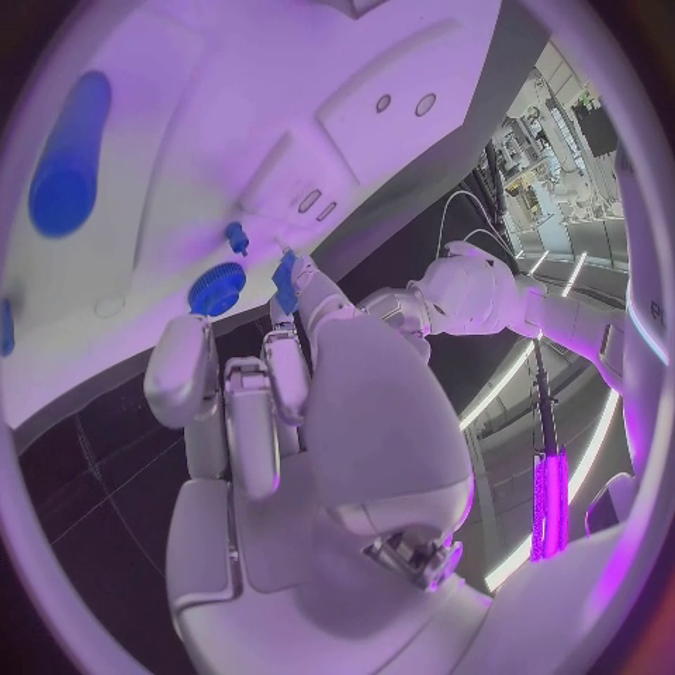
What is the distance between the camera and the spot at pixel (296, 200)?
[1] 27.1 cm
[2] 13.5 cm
[2] 13.5 cm
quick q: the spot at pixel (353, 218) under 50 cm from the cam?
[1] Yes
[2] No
[1] Yes
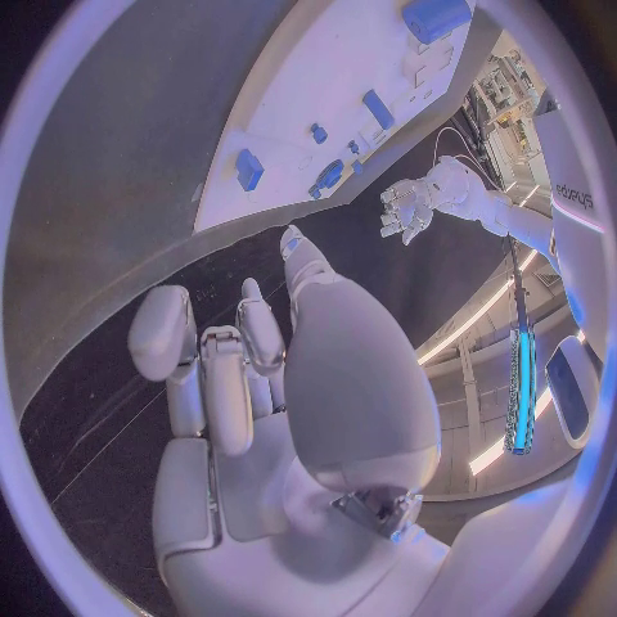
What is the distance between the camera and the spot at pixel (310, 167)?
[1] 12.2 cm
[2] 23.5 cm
[2] 23.5 cm
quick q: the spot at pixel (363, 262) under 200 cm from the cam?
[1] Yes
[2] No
[1] Yes
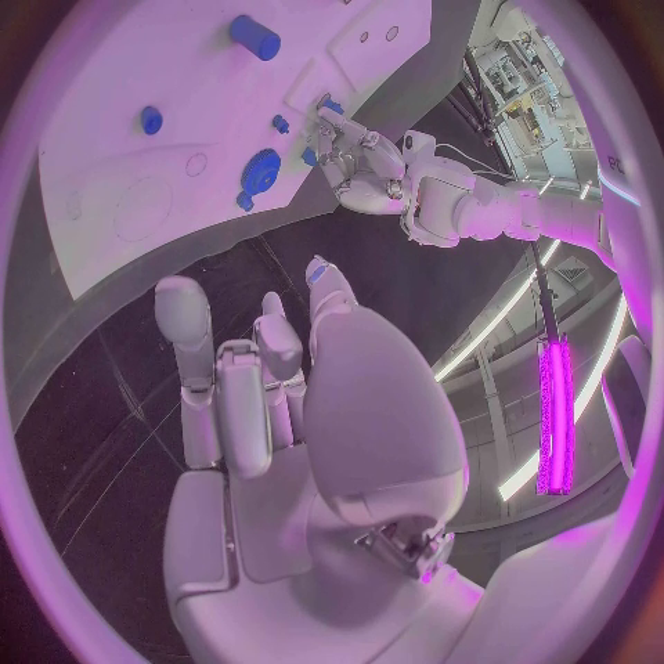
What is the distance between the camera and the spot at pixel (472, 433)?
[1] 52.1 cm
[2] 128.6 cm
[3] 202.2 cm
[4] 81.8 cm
[3] 202.2 cm
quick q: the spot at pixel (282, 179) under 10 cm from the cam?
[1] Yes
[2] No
[2] No
